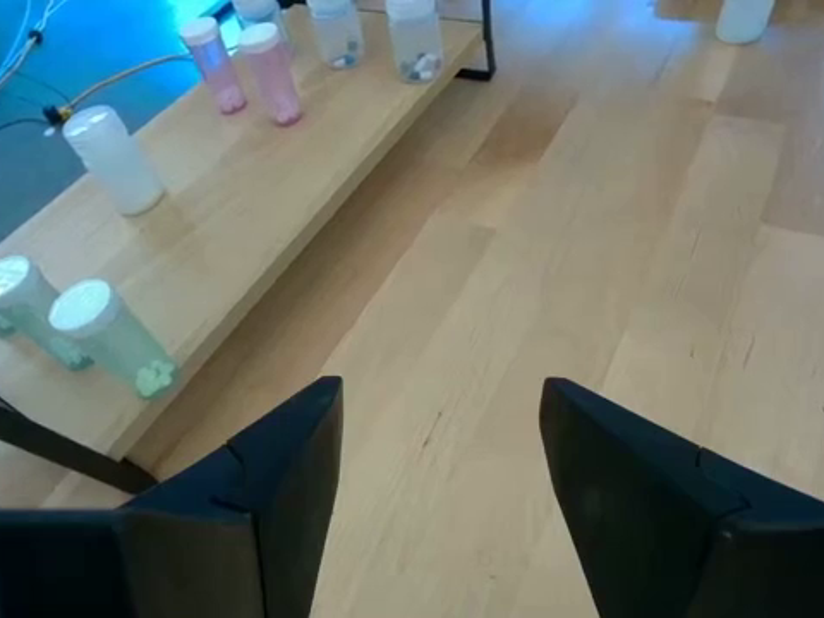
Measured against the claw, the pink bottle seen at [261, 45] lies left.
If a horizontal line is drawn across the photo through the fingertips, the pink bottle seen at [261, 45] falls above it.
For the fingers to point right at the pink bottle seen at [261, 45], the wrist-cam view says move up.
